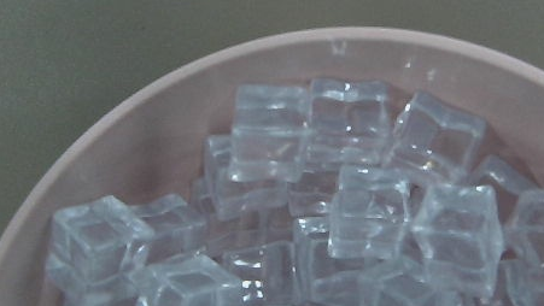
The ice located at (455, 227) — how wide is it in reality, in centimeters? 2.6 centimeters
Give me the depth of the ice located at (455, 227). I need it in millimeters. 168 millimeters
